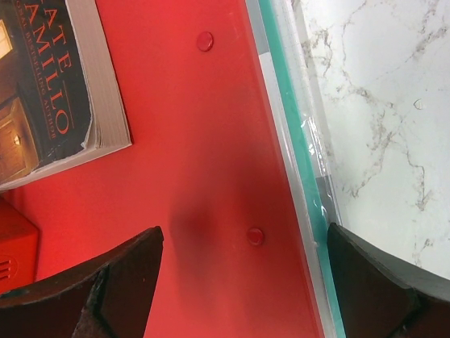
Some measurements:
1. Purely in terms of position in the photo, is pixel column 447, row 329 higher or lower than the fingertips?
lower
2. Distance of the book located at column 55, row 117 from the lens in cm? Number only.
16.3
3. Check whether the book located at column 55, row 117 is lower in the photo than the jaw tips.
no
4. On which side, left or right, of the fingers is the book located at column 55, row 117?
left
